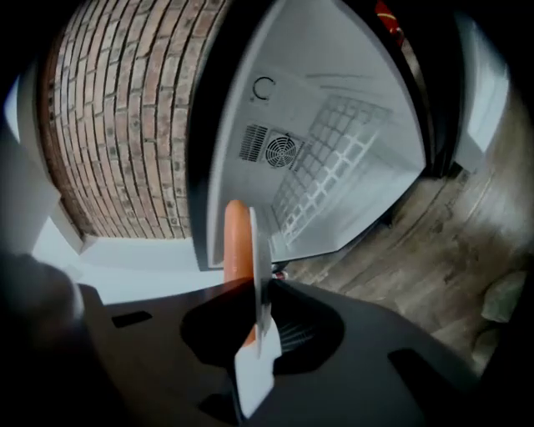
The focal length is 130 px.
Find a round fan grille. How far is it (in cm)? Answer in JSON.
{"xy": [280, 152], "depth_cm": 29.1}
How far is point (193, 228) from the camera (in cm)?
13.6
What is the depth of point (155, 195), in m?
0.445
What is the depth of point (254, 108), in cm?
21.3
